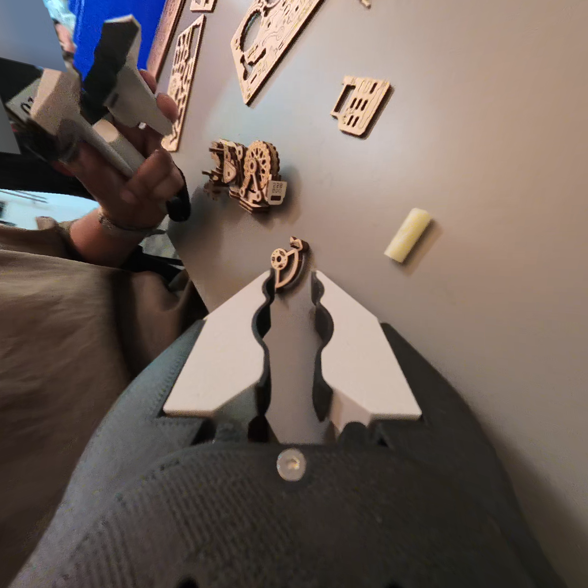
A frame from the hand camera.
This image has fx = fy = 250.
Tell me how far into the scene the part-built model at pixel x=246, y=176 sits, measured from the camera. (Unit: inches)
That's 7.4 inches.
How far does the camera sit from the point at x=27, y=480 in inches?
Estimated at 6.1 inches.
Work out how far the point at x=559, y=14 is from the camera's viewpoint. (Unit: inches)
Depth: 3.6 inches.
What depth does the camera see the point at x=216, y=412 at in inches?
Around 2.5 inches.
